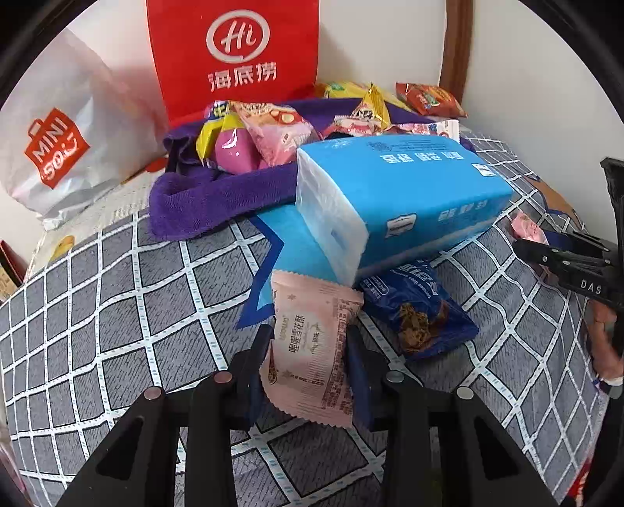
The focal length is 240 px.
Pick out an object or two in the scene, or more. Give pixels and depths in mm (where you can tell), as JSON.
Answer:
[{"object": "blue tissue pack", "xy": [398, 203], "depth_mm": 105}, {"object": "purple towel", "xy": [195, 199], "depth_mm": 144}, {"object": "red paper bag", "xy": [238, 55]}, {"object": "pale pink snack packet", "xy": [312, 343], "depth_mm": 107}, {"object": "white Miniso bag", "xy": [59, 140]}, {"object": "dark blue cookie packet", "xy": [417, 312], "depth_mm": 117}]

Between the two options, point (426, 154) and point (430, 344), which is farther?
point (426, 154)

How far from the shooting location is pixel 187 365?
0.369 ft

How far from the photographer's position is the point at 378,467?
7.9 cm

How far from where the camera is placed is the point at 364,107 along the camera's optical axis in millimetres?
271

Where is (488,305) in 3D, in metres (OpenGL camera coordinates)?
(0.126, -0.024, -0.131)

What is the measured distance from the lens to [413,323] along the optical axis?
0.379 ft

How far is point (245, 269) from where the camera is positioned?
0.15m

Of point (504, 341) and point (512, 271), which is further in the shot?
point (512, 271)

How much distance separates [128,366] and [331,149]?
18.2cm

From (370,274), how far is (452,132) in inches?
8.33

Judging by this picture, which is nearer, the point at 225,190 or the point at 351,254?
the point at 351,254

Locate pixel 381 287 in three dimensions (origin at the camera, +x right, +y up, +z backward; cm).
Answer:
(4.1, -0.9, -12.9)

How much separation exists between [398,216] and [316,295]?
56mm

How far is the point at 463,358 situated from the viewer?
111 mm

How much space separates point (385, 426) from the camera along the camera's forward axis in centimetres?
6.3

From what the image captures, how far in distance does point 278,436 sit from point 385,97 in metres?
0.50

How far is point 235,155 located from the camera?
191mm
